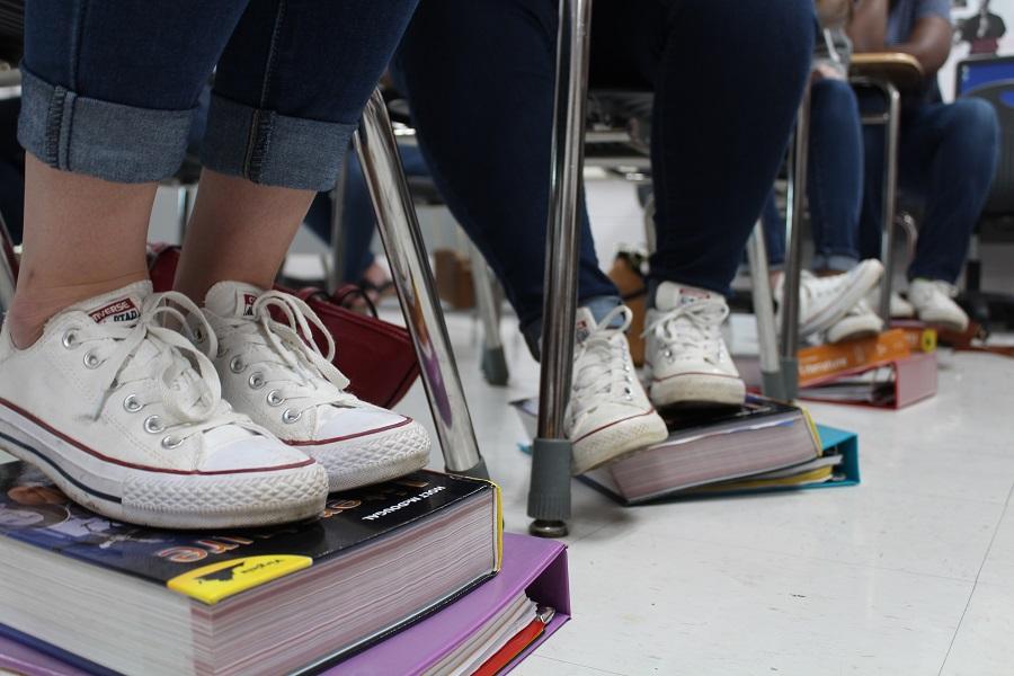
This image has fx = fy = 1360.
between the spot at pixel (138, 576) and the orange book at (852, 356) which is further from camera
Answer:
The orange book at (852, 356).
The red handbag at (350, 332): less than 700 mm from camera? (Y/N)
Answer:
N.
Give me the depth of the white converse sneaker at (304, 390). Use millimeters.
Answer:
1059 mm.
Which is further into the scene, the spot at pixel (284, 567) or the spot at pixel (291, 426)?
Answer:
The spot at pixel (291, 426).
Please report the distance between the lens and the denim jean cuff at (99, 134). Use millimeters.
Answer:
939 mm.
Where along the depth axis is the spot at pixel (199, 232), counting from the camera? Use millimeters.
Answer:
1123 mm.
